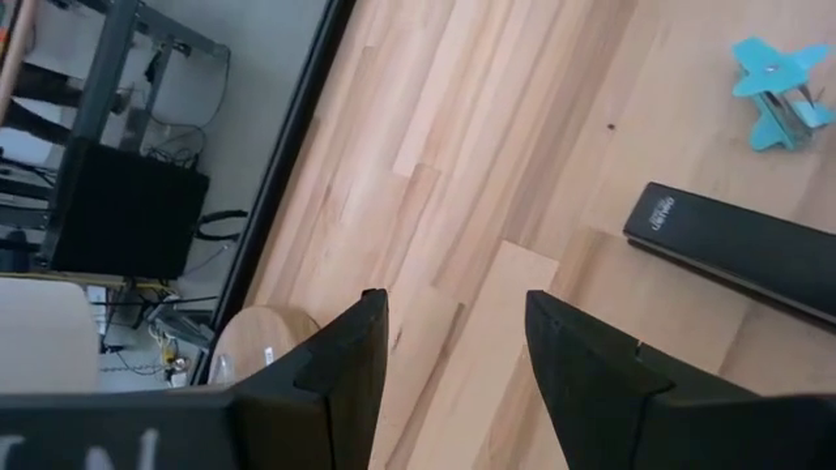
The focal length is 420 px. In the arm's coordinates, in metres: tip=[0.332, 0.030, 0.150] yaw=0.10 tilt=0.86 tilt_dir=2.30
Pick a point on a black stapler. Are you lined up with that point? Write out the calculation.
Black stapler: at (732, 242)
Spot straight below the gripper: (602, 346)
Error right in the image ~ 0.066 m
Error up in the image ~ 0.037 m
Image right, in the arm's axes = (cos(yaw), sin(yaw)) = (cos(0.10), sin(0.10)) = (0.995, 0.100)
Image up, in the arm's axes = (-sin(yaw), cos(yaw)) = (-0.100, 0.995)
Move = error right * image right + error up * image up = 0.066 * (0.995, 0.100) + 0.037 * (-0.100, 0.995) = (0.062, 0.043) m
New position = tip + move = (0.332, 0.030) + (0.062, 0.043) = (0.394, 0.073) m
Length of the move = sqrt(0.062**2 + 0.043**2) = 0.075 m
Lined up (within 0.02 m)? 0.075 >= 0.02, so no
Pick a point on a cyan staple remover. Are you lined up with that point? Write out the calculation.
Cyan staple remover: at (777, 92)
Spot straight below the gripper: (602, 346)
Error right in the image ~ 0.093 m
Error up in the image ~ 0.096 m
Image right, in the arm's axes = (cos(yaw), sin(yaw)) = (cos(0.10), sin(0.10)) = (0.995, 0.100)
Image up, in the arm's axes = (-sin(yaw), cos(yaw)) = (-0.100, 0.995)
Move = error right * image right + error up * image up = 0.093 * (0.995, 0.100) + 0.096 * (-0.100, 0.995) = (0.083, 0.105) m
New position = tip + move = (0.332, 0.030) + (0.083, 0.105) = (0.415, 0.135) m
Length of the move = sqrt(0.083**2 + 0.105**2) = 0.134 m
Lined up (within 0.02 m)? 0.134 >= 0.02, so no
